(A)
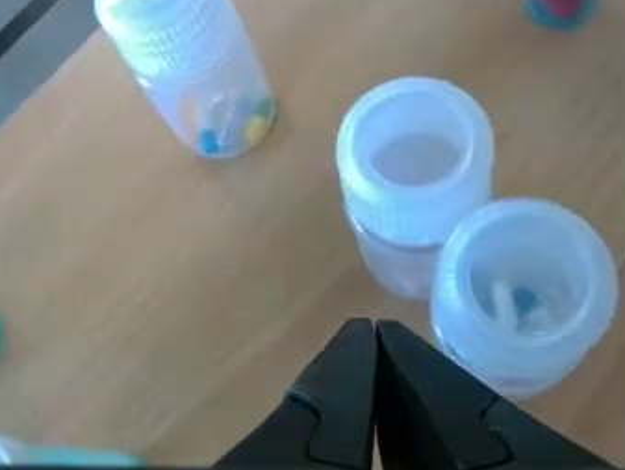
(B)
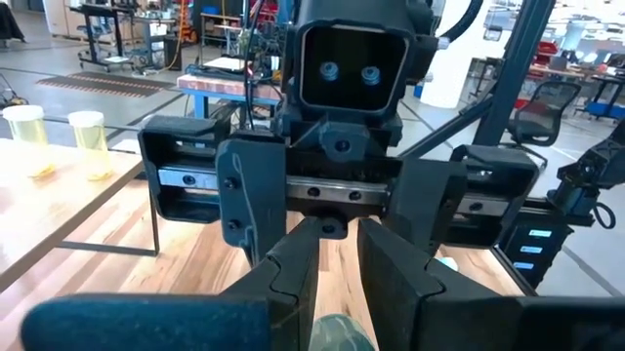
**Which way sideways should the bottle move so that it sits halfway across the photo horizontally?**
Right

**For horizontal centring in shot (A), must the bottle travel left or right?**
Right

